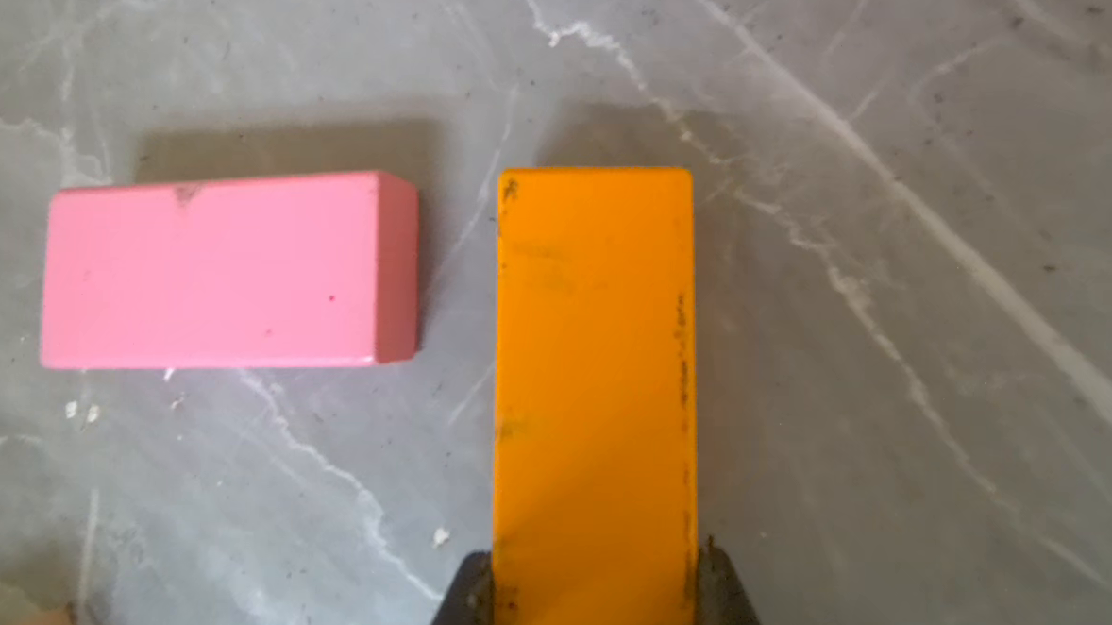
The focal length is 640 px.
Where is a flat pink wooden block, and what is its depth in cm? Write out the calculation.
Location: (226, 267)
Opposite edges: (45, 272), (419, 269)
Size in pixels = √((419 - 45)² + (272 - 269)²) = 374 px
True size ≈ 6.4 cm
Depth = focal length × true size / size in pixels = 640 × 6.4 / 374 = 11.0 cm
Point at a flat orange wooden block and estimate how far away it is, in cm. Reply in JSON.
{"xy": [594, 343], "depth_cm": 8.4}
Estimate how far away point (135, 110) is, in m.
0.128
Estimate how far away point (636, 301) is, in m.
0.084
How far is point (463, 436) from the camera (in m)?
0.110
